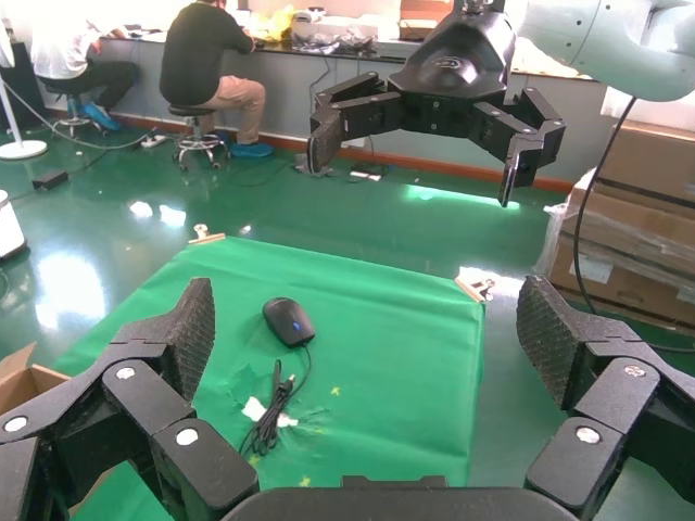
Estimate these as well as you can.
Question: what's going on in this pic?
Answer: A wired mouse lies on a green cloth between black gripper fingers, with another robot arm overhead and two people seated in the background.

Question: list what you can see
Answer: computer mouse with cable, green cloth, clips, robot grippers, cardboard boxes, people on stools

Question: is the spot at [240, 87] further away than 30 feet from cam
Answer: no

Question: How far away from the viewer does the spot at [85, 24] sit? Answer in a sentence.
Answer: The distance from the camera to the spot at [85, 24] is 11.3 feet.

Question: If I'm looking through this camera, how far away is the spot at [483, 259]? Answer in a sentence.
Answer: The z-distance from the camera to the spot at [483, 259] is 8.4 feet.

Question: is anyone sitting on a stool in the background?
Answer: Yes, two people are sitting on stools near the counter.

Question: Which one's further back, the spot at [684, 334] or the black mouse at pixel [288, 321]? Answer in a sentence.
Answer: Given the spot at [684, 334] and the black mouse at pixel [288, 321], the farther one from the lens is the spot at [684, 334].

